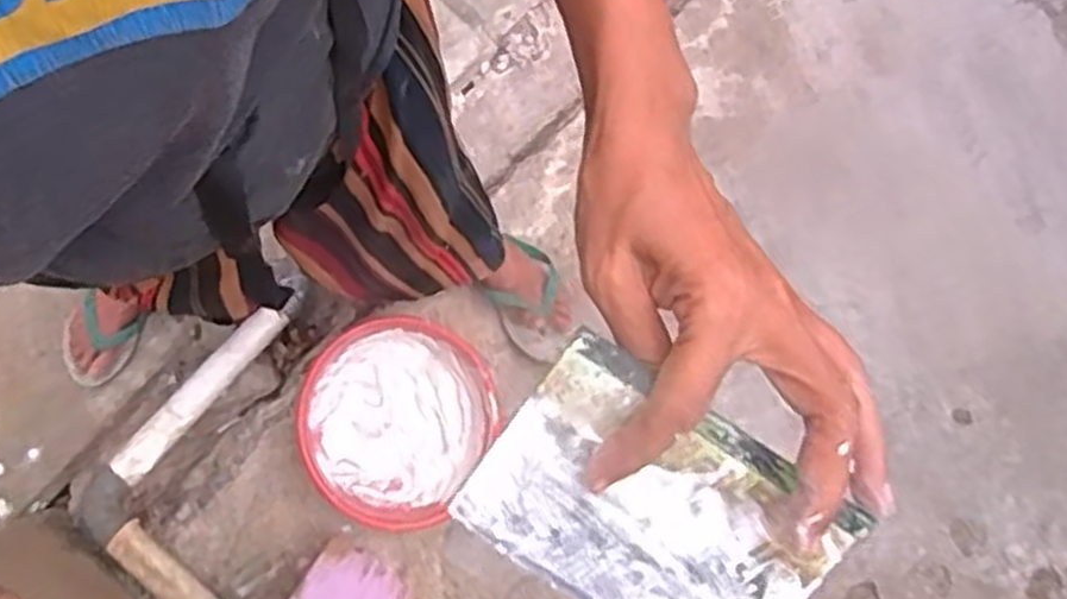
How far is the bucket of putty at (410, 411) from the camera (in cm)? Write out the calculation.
Edge pixels: (395, 315), (395, 533)
Real span: about 28.7 cm
Apparent span = 533 - 315 = 218 px
Focal length: about 920 px
Distance = focal length * real span / apparent span = 920 * 28.7 / 218 = 121.1 cm
